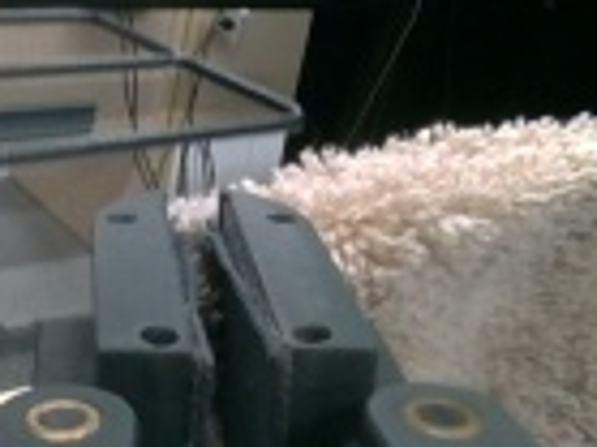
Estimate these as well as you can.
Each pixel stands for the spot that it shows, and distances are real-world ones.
As the crow flies, the point at 594,290 to the point at 354,2 is 140.1 centimetres.
Going straight from the point at 238,440 to the point at 367,410 covers 2.0 centimetres.
Of the point at 367,410 and the point at 354,2, the one with the larger depth is the point at 354,2.
The point at 10,229 appears at a camera distance of 198.8 centimetres.
Checking the point at 594,290 against the point at 238,440, the farther from the camera turns out to be the point at 594,290.
In the real scene, the point at 182,281 and the point at 470,45 are separated by 162.8 centimetres, point to point.
The point at 470,45 is at a depth of 166.2 centimetres.
